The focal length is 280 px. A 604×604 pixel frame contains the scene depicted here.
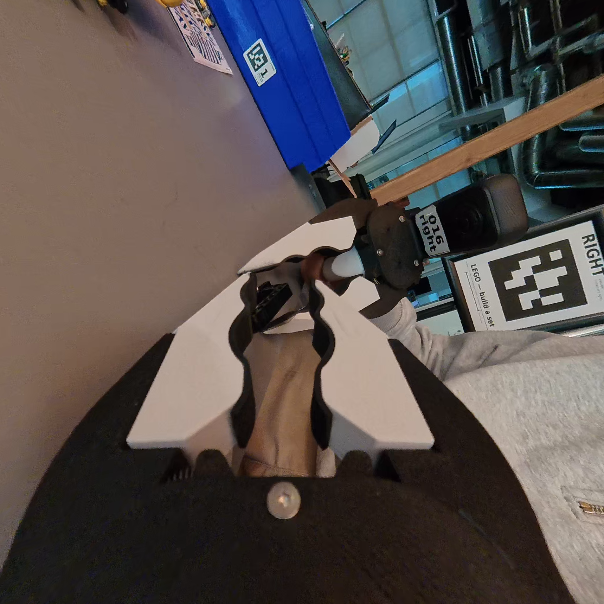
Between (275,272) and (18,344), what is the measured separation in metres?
0.193

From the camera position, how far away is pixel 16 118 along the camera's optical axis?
0.321ft

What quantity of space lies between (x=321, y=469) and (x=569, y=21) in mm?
4942

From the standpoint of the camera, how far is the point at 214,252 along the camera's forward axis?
0.184m

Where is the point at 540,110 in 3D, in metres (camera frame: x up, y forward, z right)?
(1.466, 2.304, 1.823)

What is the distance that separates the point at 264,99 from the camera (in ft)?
1.320

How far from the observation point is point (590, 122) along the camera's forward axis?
2.364m

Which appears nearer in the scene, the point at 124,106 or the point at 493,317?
the point at 124,106

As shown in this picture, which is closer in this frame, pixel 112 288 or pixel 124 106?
pixel 112 288

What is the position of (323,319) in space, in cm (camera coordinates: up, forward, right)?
(-0.6, 10.3, 0.7)

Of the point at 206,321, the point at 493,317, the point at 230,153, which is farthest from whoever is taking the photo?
the point at 493,317

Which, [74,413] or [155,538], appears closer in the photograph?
[155,538]

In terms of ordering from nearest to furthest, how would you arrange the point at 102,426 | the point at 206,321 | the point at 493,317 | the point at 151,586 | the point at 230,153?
1. the point at 151,586
2. the point at 102,426
3. the point at 206,321
4. the point at 230,153
5. the point at 493,317

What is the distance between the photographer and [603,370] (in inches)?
11.48

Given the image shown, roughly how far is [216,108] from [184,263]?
7.99 inches

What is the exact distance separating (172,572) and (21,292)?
0.291ft

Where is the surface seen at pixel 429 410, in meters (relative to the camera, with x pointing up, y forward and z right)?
(-0.027, 0.072, 0.031)

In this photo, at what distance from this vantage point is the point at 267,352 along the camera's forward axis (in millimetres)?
198

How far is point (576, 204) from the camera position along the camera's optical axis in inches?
133.78

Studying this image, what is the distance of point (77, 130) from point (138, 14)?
0.153 metres

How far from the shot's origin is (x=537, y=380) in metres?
0.302

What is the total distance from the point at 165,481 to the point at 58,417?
0.051 meters

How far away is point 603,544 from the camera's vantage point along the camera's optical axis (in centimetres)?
19.8
